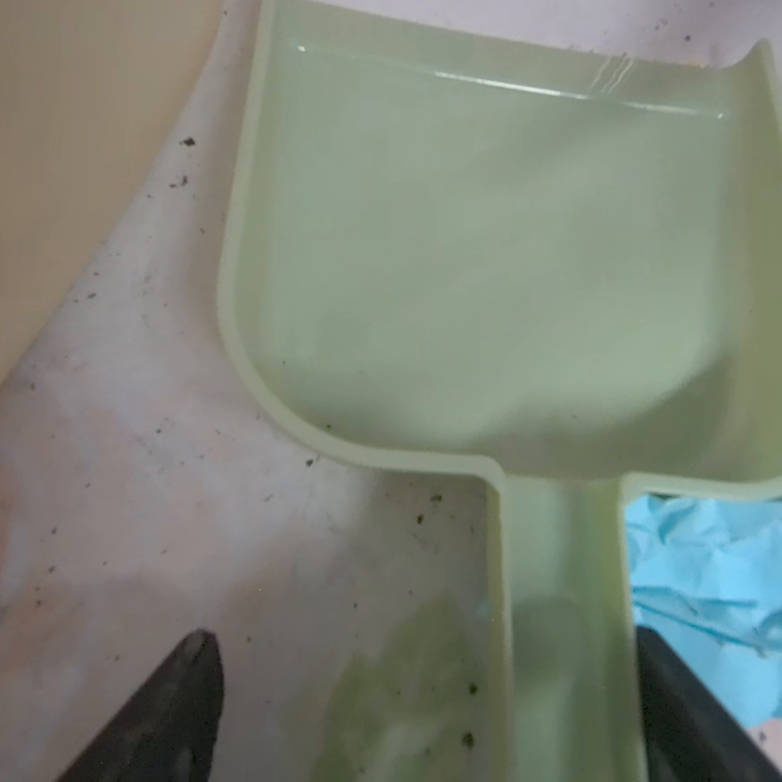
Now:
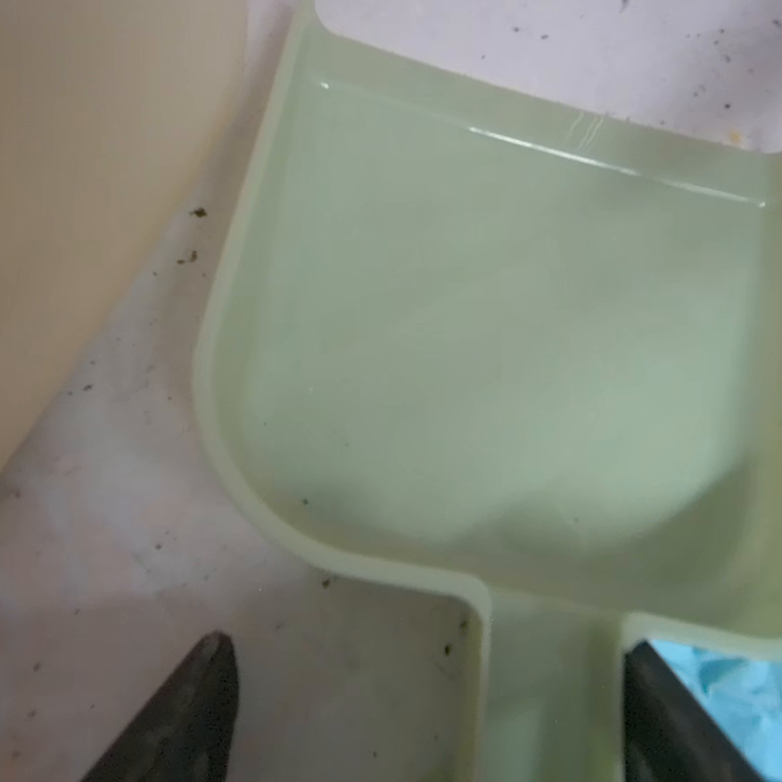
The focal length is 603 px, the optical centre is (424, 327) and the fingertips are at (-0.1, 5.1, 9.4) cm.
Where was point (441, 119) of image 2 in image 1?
[416, 70]
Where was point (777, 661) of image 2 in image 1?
[737, 501]
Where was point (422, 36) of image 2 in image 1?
out of view
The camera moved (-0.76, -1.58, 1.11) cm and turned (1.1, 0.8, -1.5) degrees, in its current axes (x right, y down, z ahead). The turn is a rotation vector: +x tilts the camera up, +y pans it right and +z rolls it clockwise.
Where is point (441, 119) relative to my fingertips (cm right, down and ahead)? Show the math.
Same point in image 1: (416, 70)
Lens distortion: small, but non-square pixels can throw off triangulation
Estimated depth ≈ 14.4 cm
Right of the camera ≈ 0.4 cm
Down from the camera ≈ -4.6 cm
From the fingertips = (right, down, depth) - fingertips = (0.4, -4.6, 14.4) - (-0.1, 5.1, 9.4) = (0.5, -9.7, 5.0) cm
If I closed now, would that point be between the fingertips? no
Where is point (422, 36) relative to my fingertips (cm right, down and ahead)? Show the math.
Same point in image 1: out of view, so can't triangulate
Estimated depth ≈ 15.3 cm
Right of the camera ≈ -0.1 cm
Down from the camera ≈ -6.9 cm
From the fingertips = (right, down, depth) - fingertips = (-0.1, -6.9, 15.3) - (-0.1, 5.1, 9.4) = (0.0, -12.0, 5.9) cm
If I closed now, would that point be between the fingertips? no
